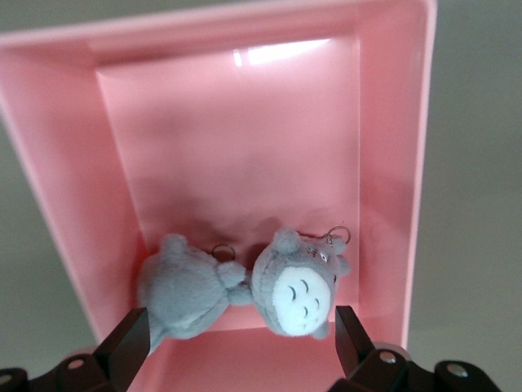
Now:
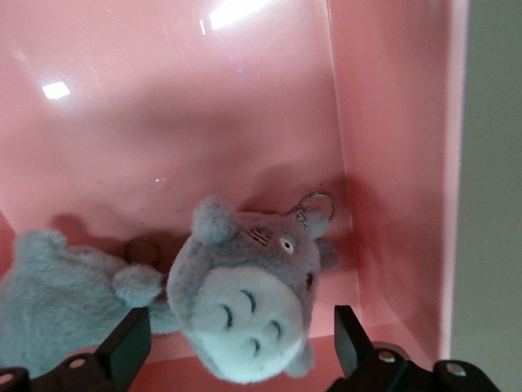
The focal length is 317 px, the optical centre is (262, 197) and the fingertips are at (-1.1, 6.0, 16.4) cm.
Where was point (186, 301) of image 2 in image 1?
[270, 284]
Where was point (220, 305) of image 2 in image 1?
[290, 287]
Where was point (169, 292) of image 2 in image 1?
[254, 279]
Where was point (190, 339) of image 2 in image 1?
[266, 307]
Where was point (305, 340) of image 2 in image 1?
[328, 315]
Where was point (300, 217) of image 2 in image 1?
[329, 241]
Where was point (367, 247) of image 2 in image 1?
[366, 263]
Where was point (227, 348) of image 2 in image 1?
[290, 311]
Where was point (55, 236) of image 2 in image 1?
[183, 239]
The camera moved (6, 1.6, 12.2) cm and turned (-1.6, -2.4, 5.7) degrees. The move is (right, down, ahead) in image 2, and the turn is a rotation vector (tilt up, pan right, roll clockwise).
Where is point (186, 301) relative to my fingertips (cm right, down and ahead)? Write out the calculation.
Match in image 1: (270, 284)
Lens distortion: small
Without the rotation = (270, 284) rotated by (1.6, 2.4, -5.7) degrees = (291, 273)
Parallax in x = 291 - 186 = 105 px
Pixels from centre = 291 - 262 = 29 px
Depth = (focal length * move right - pixels from centre * move ahead) / parallax = (317 * 6 - 29 * 12.2) / 105 = (1902 - 353.8) / 105 = 1548.2 / 105 = 14.7 cm
Right of the camera = (x - centre x) * depth / focal length = (186 - 262) * 14.7 / 317 = -3.5 cm
Down from the camera = (y - centre y) * depth / focal length = (301 - 197) * 14.7 / 317 = 4.8 cm
Offset = (right, down, depth) - fingertips = (-3.5, 4.8, 14.7) - (-1.1, 6.0, 16.4) = (-2.4, -1.2, -1.7) cm
Is that point where the fingertips would close? maybe
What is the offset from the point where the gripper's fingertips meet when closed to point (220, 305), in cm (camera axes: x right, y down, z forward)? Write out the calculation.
Match in image 1: (290, 287)
Lens distortion: small
Without the rotation = (290, 287) rotated by (1.6, 2.4, -5.7) degrees = (312, 274)
Parallax in x = 312 - 220 = 92 px
Pixels from centre = 312 - 262 = 50 px
Depth = (focal length * move right - pixels from centre * move ahead) / parallax = (317 * 6 - 50 * 12.2) / 92 = (1902 - 610) / 92 = 1292 / 92 = 14.0 cm
Right of the camera = (x - centre x) * depth / focal length = (220 - 262) * 14.0 / 317 = -1.9 cm
Down from the camera = (y - centre y) * depth / focal length = (305 - 197) * 14.0 / 317 = 4.8 cm
Offset = (right, down, depth) - fingertips = (-1.9, 4.8, 14.0) - (-1.1, 6.0, 16.4) = (-0.8, -1.2, -2.4) cm
Is that point where the fingertips would close? maybe
